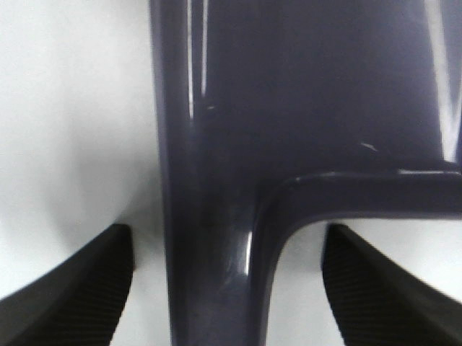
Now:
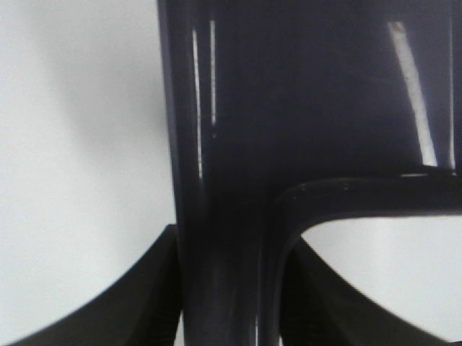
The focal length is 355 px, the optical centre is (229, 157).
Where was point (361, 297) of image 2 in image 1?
on the gripper
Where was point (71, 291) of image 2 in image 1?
out of view
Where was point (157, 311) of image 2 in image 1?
on the gripper
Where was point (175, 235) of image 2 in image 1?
on the gripper
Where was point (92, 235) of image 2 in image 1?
out of view
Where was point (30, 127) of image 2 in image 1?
out of view
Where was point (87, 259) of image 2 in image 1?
out of view
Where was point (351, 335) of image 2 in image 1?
on the gripper
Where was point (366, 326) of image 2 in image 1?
on the gripper
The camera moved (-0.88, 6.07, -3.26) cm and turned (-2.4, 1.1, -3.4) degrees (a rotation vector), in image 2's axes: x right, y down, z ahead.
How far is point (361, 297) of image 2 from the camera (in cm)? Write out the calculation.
In image 1: it moves with the camera, so can't triangulate
Estimated depth ≈ 7.8 cm
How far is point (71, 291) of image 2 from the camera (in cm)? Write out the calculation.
In image 1: out of view, so can't triangulate
Estimated depth ≈ 20.8 cm
